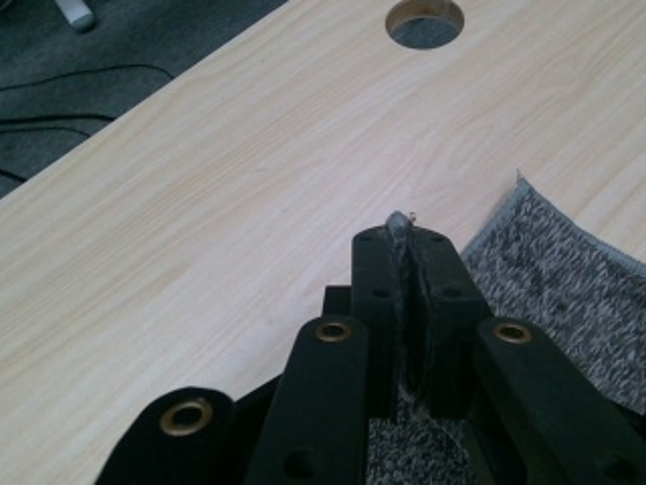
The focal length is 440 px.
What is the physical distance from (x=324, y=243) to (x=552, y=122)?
5.55 inches

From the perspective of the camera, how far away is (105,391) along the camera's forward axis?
0.212 meters

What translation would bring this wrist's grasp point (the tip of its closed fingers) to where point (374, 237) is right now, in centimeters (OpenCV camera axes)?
(-0.6, -0.9, 0.5)

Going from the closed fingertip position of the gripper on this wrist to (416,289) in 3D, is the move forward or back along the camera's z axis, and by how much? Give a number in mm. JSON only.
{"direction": "back", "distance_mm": 20}

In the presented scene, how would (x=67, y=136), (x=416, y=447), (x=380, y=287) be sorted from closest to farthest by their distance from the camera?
1. (x=380, y=287)
2. (x=416, y=447)
3. (x=67, y=136)

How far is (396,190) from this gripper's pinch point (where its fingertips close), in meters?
0.123

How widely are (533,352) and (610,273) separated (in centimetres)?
15.9

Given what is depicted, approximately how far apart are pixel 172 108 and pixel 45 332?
0.146 meters

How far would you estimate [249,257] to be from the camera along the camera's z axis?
0.228m

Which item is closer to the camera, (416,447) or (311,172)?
(416,447)

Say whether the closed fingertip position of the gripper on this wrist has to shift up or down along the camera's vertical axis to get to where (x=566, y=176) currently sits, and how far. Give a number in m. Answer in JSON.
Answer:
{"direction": "up", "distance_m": 0.041}

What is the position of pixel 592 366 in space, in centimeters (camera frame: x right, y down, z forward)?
(11.5, 5.3, 17.6)

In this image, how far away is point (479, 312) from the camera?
0.258 feet

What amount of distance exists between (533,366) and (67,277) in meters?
0.244

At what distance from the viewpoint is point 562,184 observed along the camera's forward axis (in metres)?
0.213

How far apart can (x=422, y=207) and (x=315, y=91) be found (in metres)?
0.102

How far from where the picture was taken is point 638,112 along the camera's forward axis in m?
0.222

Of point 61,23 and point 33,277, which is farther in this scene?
point 61,23

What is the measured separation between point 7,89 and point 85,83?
0.237 m

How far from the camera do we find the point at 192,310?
0.222 metres

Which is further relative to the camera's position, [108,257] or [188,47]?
[188,47]

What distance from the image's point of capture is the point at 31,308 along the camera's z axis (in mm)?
239

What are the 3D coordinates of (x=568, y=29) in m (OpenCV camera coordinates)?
(0.150, -0.131, 0.254)

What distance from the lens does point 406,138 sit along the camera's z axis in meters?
0.241

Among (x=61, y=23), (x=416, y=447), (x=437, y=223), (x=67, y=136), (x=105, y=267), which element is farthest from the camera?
(x=61, y=23)

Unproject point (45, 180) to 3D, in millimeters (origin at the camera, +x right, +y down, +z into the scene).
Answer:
(-164, -37, 275)

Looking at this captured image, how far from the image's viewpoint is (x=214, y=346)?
21.2 centimetres
